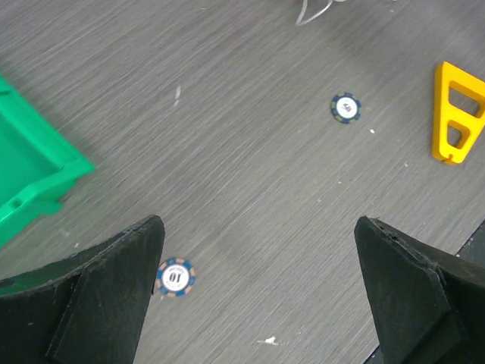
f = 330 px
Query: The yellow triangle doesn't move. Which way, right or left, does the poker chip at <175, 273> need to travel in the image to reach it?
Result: right
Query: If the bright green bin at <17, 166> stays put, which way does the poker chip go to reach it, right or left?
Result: left
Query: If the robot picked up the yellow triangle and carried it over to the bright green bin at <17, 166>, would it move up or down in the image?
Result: down
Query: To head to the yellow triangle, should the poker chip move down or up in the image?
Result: up
